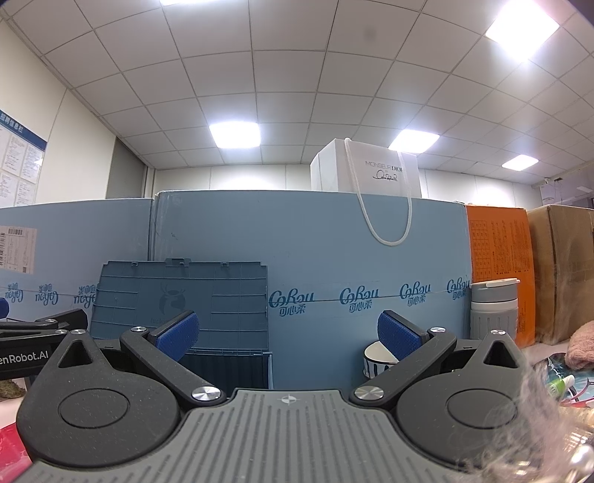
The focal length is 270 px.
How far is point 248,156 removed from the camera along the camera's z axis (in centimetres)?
386.1

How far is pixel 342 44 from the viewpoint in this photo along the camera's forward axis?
5.609 ft

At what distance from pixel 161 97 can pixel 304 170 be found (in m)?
2.425

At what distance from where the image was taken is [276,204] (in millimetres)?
336

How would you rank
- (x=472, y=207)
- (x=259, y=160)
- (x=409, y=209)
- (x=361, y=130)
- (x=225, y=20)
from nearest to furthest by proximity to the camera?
(x=409, y=209) < (x=472, y=207) < (x=225, y=20) < (x=361, y=130) < (x=259, y=160)

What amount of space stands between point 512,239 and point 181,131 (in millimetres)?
3424

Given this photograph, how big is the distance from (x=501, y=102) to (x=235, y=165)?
3.796 metres

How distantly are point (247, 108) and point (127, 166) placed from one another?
1914 millimetres

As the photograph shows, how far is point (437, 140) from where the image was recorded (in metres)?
3.184

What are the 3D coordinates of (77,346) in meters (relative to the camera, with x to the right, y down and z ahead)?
(-0.069, 0.033, 0.067)

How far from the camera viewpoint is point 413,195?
1.309 ft

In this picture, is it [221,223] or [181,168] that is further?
[181,168]

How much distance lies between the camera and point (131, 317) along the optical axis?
0.255 metres

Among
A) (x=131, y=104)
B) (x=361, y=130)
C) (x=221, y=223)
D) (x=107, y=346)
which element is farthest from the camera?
(x=361, y=130)

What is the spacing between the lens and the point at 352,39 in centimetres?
164.3

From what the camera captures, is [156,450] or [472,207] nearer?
[156,450]

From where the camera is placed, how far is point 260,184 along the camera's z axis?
4.085 metres

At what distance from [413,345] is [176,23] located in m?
2.251

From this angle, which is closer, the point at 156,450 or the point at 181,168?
the point at 156,450

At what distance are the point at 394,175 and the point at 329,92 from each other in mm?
2454

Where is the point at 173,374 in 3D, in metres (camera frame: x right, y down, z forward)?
(-0.030, 0.034, 0.063)

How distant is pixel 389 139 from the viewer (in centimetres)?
331.5

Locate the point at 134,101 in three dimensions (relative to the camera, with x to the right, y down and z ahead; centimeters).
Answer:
(-156.8, -149.3, 225.4)
